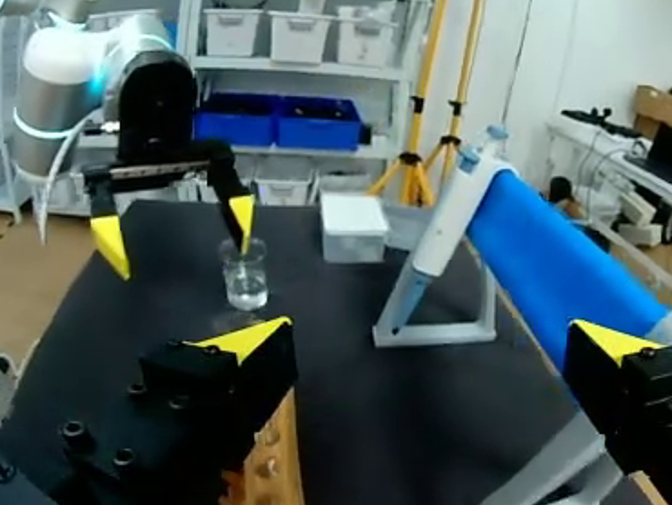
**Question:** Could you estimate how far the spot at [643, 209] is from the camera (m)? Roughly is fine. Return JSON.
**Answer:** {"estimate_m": 2.2}

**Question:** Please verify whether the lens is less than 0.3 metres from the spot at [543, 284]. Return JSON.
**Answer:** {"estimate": true}

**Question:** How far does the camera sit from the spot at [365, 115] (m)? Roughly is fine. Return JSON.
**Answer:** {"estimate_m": 2.3}

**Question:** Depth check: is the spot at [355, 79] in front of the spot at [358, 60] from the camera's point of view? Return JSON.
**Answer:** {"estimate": false}

